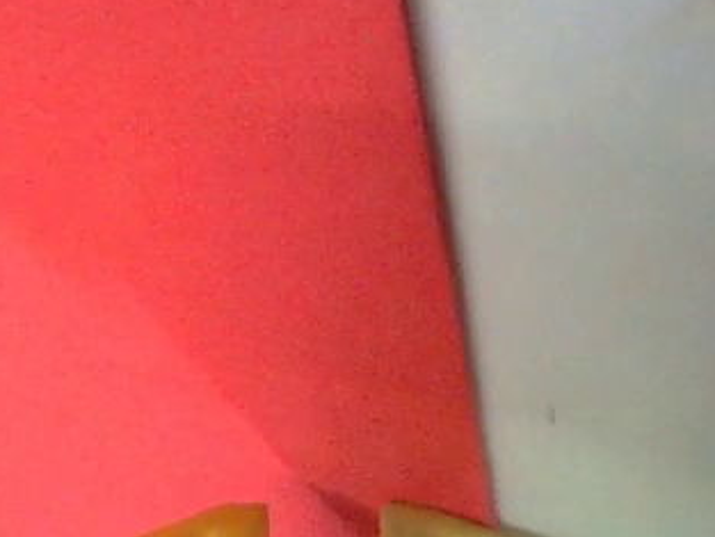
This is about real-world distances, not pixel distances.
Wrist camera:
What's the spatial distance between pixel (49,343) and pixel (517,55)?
That's roughly 0.068m.
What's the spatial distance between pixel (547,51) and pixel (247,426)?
That's roughly 0.053m.
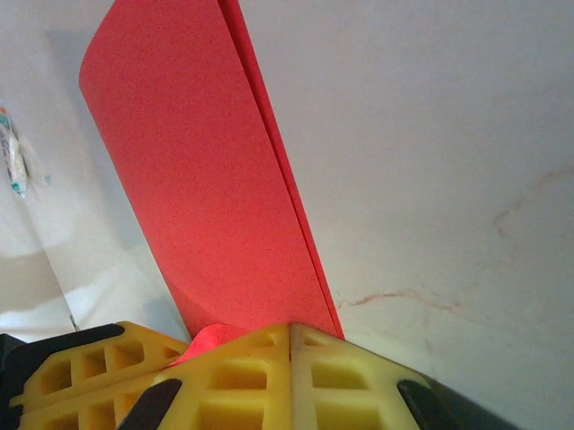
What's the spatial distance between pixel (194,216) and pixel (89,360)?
That's roughly 0.073m.
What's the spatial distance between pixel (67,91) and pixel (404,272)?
That's roughly 0.188m.
